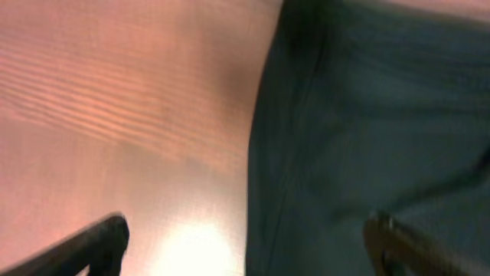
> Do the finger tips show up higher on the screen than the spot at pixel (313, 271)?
Yes.
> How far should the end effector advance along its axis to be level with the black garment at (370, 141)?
Around 19.2 cm forward.
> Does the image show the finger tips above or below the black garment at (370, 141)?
The finger tips appear below the black garment at (370, 141) in the image.
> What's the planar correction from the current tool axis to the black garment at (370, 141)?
It's 14.6 cm to the right and 6.0 cm down in the gripper's frame.
